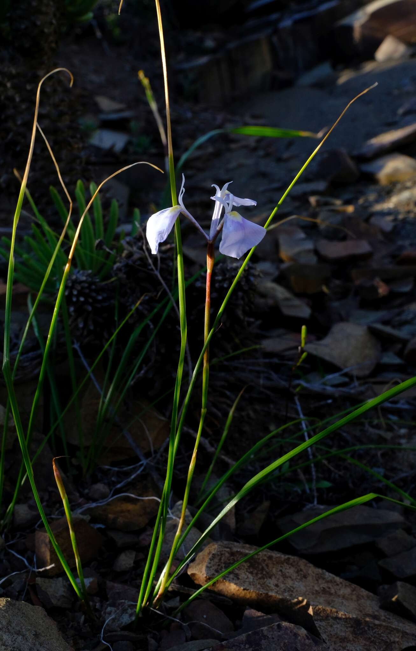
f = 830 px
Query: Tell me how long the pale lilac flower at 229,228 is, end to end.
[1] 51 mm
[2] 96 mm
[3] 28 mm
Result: 1
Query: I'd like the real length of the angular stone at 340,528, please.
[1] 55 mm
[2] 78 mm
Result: 2
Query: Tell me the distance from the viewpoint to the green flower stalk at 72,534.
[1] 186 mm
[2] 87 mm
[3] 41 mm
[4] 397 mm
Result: 4
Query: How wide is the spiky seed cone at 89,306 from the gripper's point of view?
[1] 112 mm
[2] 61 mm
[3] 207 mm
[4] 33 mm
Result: 4
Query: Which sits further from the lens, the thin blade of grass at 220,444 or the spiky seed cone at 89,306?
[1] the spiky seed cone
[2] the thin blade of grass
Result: 1
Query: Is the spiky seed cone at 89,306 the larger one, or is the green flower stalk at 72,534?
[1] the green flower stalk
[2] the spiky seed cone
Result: 1
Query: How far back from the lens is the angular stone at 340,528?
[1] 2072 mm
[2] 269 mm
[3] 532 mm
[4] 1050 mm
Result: 3
